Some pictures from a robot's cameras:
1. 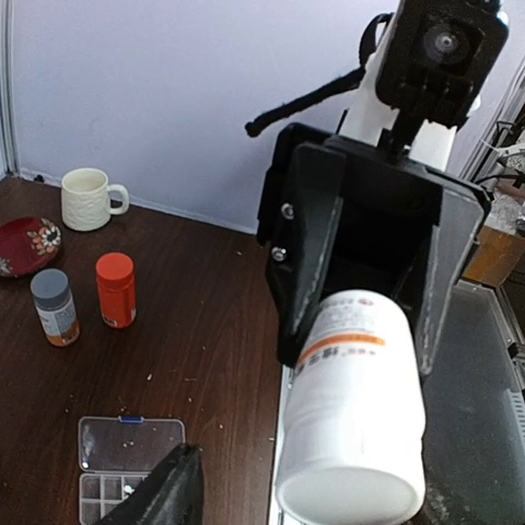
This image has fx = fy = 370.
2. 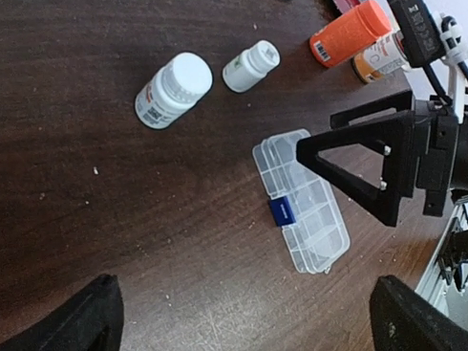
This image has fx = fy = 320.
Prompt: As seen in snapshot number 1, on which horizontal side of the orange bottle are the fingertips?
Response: right

